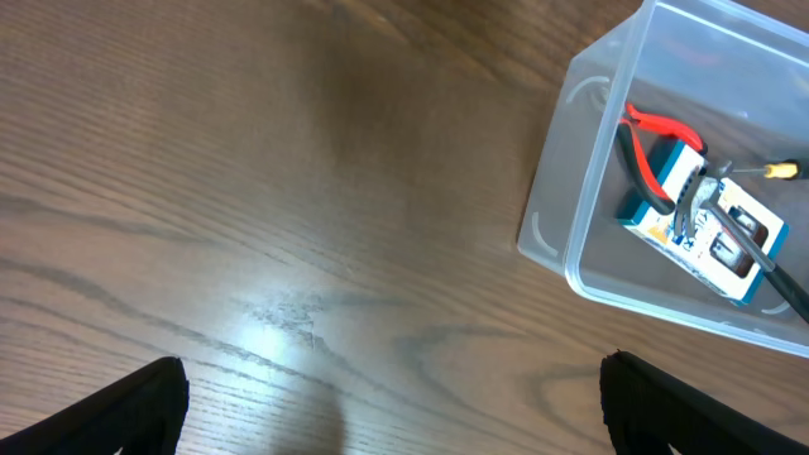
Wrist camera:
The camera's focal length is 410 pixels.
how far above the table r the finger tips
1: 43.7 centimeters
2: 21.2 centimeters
2
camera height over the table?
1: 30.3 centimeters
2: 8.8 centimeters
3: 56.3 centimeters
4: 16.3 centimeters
1
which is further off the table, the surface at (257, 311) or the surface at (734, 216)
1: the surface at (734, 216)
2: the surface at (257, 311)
1
